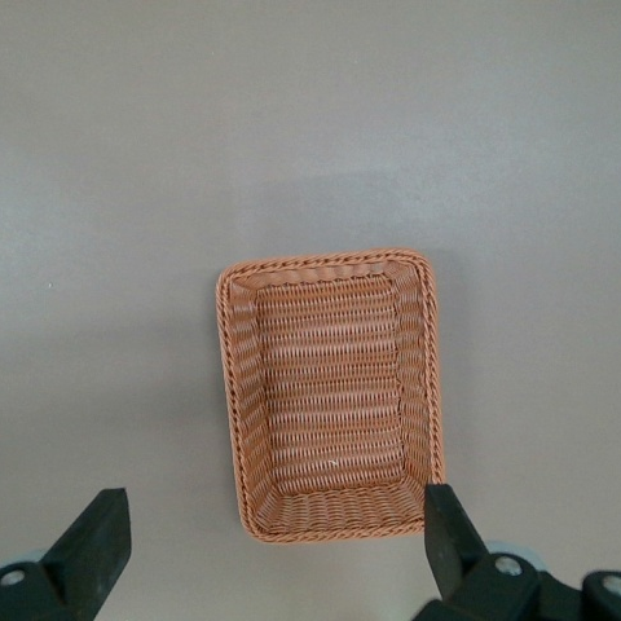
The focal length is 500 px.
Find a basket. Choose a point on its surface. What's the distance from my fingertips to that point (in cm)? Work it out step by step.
Where the fingertips would meet: at (278, 494), depth ~ 16.4 cm
Basket: at (329, 335), depth ~ 62.1 cm
Ahead = object depth - fingertip depth = 62.1 - 16.4 = 45.7 cm
Right of the fingertips ~ 3.3 cm
Down from the fingertips ~ -3.1 cm
Total distance = sqrt(ahead**2 + right**2 + down**2) = sqrt(45.7**2 + 3.3**2 + (-3.1)**2) = 45.9 cm
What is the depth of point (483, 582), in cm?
10.0
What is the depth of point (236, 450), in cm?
58.7
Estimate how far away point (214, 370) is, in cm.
63.7
